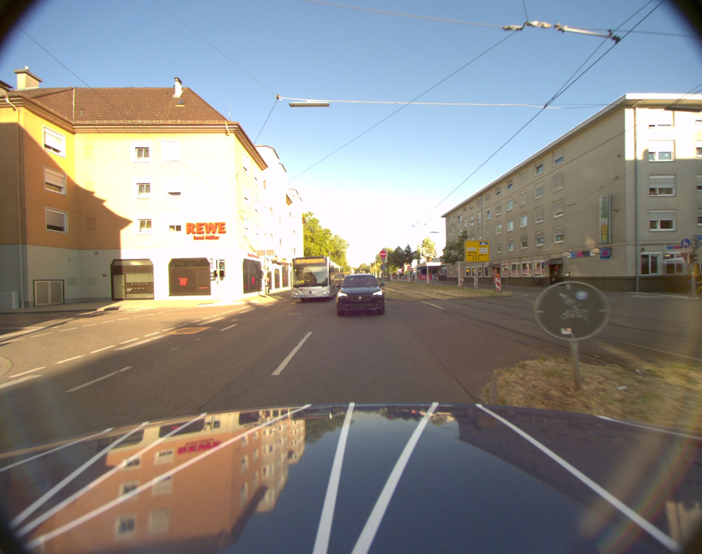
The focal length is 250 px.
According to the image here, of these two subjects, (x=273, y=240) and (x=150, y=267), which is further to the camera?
(x=273, y=240)

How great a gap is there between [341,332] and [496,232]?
36.8 meters

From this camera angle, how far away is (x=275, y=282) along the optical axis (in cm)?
2924

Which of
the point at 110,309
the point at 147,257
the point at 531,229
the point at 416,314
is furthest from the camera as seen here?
the point at 531,229

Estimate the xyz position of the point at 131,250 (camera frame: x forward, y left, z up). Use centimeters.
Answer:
(1888, 1690, 228)

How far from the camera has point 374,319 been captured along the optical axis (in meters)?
9.31

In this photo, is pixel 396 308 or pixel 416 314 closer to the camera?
pixel 416 314

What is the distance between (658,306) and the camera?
1162cm

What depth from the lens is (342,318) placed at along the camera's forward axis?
376 inches

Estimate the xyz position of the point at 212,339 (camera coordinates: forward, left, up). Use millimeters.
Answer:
(7058, 4016, -1711)

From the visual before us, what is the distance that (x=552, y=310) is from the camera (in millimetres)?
2702

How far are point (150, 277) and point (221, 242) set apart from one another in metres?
6.15

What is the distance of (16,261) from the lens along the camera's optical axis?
15839mm

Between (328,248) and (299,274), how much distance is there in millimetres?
46012

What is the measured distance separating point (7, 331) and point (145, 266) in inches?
422

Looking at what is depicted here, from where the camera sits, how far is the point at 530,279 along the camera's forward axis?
29.7m

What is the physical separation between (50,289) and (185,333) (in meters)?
17.8

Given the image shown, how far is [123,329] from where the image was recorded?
8.95 meters

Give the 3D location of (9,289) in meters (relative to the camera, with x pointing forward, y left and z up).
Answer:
(15.84, 22.03, -0.63)

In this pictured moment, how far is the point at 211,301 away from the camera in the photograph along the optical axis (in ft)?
61.0

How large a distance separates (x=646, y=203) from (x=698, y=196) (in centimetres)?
419

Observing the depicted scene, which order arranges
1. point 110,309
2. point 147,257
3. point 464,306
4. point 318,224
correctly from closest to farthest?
point 464,306 → point 110,309 → point 147,257 → point 318,224

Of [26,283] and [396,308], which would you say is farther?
[26,283]
